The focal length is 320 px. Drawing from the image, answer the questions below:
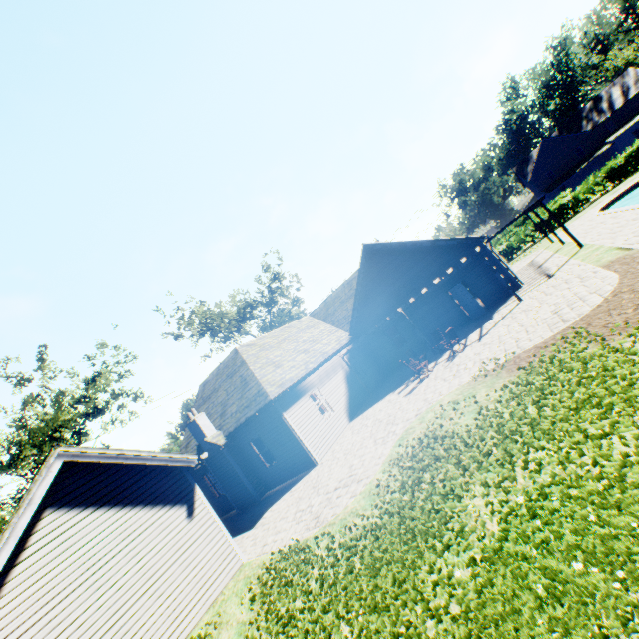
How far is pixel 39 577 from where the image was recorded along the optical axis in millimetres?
6988

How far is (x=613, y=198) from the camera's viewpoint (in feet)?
74.8

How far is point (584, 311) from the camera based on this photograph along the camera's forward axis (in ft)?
29.2

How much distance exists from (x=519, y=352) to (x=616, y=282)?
10.9ft

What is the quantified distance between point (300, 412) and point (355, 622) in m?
10.5

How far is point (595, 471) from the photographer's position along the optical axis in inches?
164

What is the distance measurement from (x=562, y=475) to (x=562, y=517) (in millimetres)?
810

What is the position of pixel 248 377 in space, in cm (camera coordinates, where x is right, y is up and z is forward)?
(-389, -318, 1742)

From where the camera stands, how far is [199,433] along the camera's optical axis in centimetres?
1652

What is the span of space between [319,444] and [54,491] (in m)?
9.54

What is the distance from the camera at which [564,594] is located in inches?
123

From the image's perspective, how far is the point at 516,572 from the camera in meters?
3.67

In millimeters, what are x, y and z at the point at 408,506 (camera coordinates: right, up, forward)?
(1747, -3660, 6246)

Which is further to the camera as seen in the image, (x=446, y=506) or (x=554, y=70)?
(x=554, y=70)

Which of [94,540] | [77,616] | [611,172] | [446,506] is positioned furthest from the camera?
[611,172]

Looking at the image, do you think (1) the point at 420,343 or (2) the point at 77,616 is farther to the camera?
(1) the point at 420,343

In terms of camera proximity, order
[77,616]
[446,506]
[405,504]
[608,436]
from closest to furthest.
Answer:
[608,436], [446,506], [405,504], [77,616]

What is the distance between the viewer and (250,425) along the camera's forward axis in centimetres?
1545

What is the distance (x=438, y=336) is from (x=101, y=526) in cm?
1507

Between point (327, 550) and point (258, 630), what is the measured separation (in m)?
1.85

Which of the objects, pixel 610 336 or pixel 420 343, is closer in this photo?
pixel 610 336

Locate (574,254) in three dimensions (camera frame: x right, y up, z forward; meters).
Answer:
(12.64, 3.24, 15.84)

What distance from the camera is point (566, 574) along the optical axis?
3.30 meters
